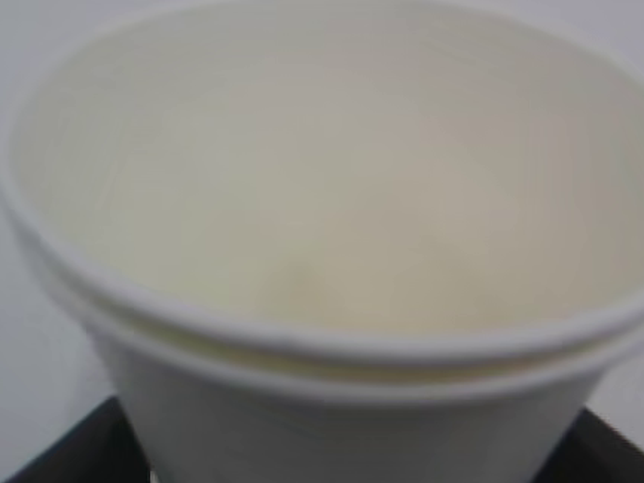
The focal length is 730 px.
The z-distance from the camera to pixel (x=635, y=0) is 32.1 cm.
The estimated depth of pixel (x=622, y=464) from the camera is 9.2 cm.
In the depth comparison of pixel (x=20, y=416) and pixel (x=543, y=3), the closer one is pixel (x=20, y=416).
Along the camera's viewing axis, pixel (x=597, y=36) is 29.4 cm out.
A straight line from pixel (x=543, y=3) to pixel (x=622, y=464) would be 26.6 cm long.
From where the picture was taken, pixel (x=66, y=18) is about 29.9 cm away.
